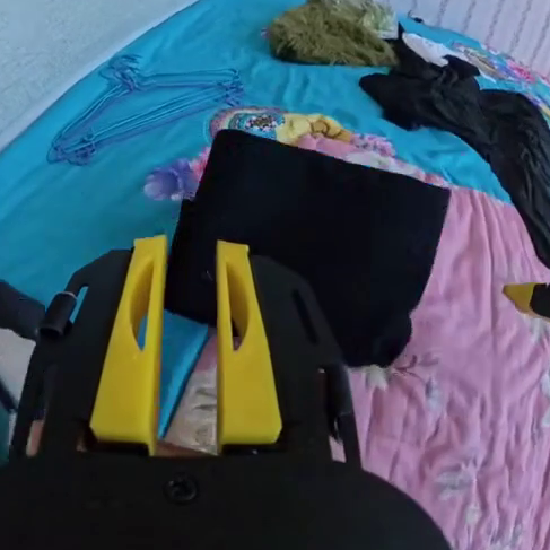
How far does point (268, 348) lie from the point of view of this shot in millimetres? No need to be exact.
83
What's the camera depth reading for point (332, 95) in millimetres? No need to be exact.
648
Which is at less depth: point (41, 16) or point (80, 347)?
point (80, 347)
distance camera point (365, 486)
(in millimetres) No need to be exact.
55
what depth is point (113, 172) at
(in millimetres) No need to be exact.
458
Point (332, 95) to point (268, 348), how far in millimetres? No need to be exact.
713
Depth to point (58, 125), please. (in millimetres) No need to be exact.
482
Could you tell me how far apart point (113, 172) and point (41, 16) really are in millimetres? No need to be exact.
392
